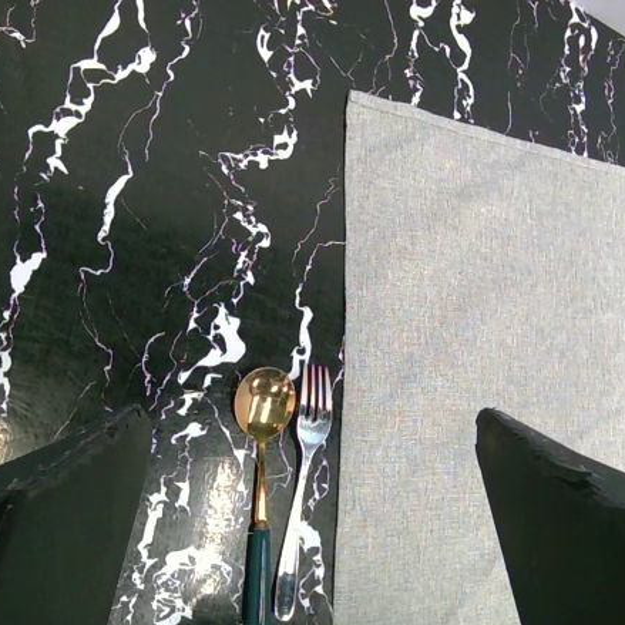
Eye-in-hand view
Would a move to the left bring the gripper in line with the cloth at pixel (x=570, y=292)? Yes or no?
no
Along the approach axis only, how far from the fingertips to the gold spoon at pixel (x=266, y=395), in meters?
Around 0.121m to go.
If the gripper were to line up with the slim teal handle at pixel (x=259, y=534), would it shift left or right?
From what I can see, left.
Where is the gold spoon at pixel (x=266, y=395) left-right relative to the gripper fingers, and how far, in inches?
1.4in left or so.
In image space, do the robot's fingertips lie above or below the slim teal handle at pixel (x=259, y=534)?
In the 2D image, the robot's fingertips are above the slim teal handle at pixel (x=259, y=534).
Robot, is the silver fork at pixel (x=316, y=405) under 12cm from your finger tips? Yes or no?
no
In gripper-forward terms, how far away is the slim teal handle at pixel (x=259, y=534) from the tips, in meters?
Looks like 0.055m.
